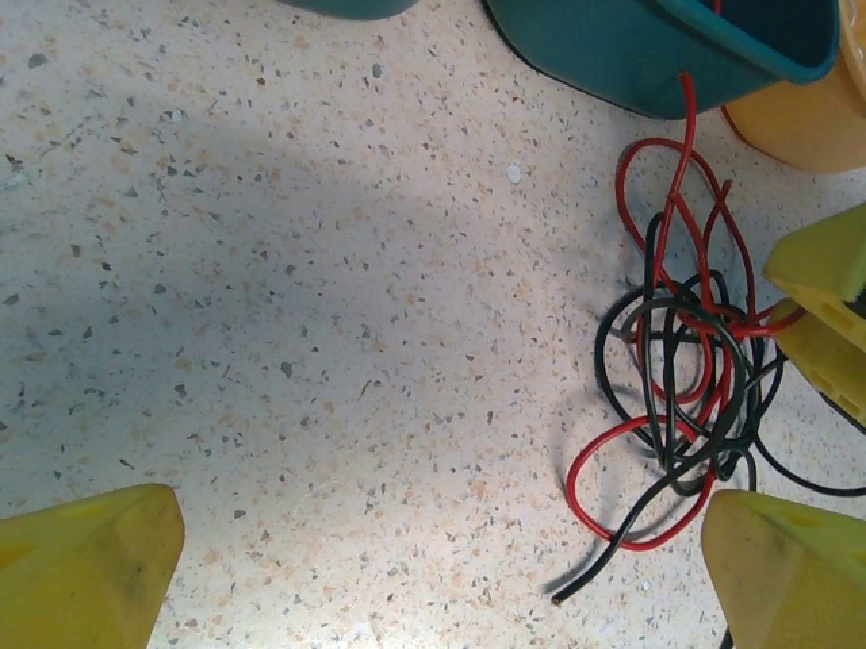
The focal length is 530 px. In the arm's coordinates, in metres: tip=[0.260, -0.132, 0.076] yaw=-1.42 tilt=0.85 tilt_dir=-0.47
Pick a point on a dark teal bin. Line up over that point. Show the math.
Dark teal bin: at (624, 50)
Spot straight below the gripper: (310, 481)
Error right in the image ~ 0.096 m
Error up in the image ~ 0.150 m
Image right, in the arm's axes = (cos(yaw), sin(yaw)) = (cos(-1.42), sin(-1.42)) = (0.150, -0.989)
Image up, in the arm's axes = (-sin(yaw), cos(yaw)) = (0.989, 0.150)
Move = error right * image right + error up * image up = 0.096 * (0.150, -0.989) + 0.150 * (0.989, 0.150) = (0.163, -0.072) m
Goal = tip + move = (0.260, -0.132) + (0.163, -0.072) = (0.423, -0.204) m
Length of the move = sqrt(0.163**2 + (-0.072)**2) = 0.178 m
Lined up already (within 0.02 m)? 0.178 >= 0.02, so no
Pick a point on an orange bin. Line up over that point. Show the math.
Orange bin: at (809, 127)
Spot straight below the gripper: (310, 481)
Error right in the image ~ 0.245 m
Error up in the image ~ 0.169 m
Image right, in the arm's axes = (cos(yaw), sin(yaw)) = (cos(-1.42), sin(-1.42)) = (0.150, -0.989)
Image up, in the arm's axes = (-sin(yaw), cos(yaw)) = (0.989, 0.150)
Move = error right * image right + error up * image up = 0.245 * (0.150, -0.989) + 0.169 * (0.989, 0.150) = (0.204, -0.217) m
Goal = tip + move = (0.260, -0.132) + (0.204, -0.217) = (0.464, -0.349) m
Length of the move = sqrt(0.204**2 + (-0.217)**2) = 0.298 m
Lined up already (within 0.02 m)? 0.298 >= 0.02, so no
